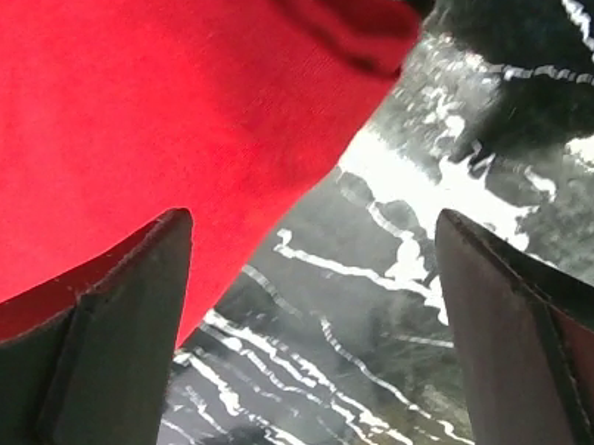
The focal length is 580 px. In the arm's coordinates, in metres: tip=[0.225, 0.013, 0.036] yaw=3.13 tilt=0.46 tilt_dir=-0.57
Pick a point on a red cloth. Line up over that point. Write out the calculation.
Red cloth: pixel (87, 46)
Spot straight below the gripper: (347, 166)
Error right in the image ≈ -0.082 m
Error up in the image ≈ 0.027 m
Image right, in the arm's axes = (cos(yaw), sin(yaw)) = (cos(3.13), sin(3.13)) = (-1.000, 0.012)
Image up, in the arm's axes = (-sin(yaw), cos(yaw)) = (-0.012, -1.000)
Move = error right · image right + error up · image up = -0.082 · (-1.000, 0.012) + 0.027 · (-0.012, -1.000) = (0.082, -0.028) m
Goal = tip + move = (0.225, 0.013) + (0.082, -0.028) = (0.307, -0.015) m
Length of the move = √(0.082² + (-0.028)²) = 0.087 m
Lined up before the move (within 0.02 m)? 0.087 ≥ 0.02, so no
